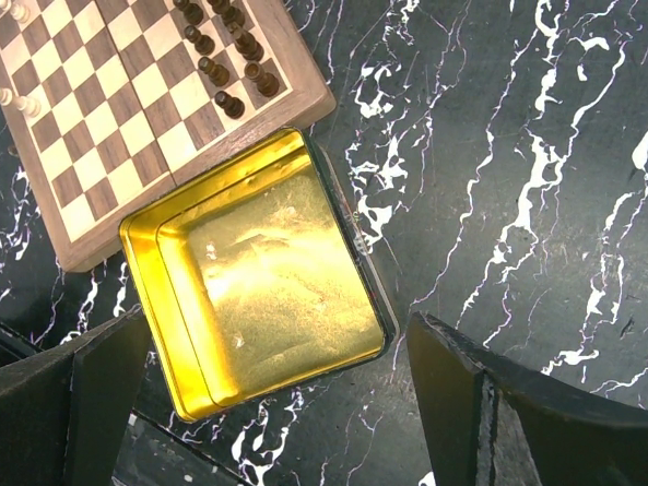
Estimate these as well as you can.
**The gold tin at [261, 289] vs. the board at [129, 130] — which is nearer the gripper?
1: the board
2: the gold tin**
2

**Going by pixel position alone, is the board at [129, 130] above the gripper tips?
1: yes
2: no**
1

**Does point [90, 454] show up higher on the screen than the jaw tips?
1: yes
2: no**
2

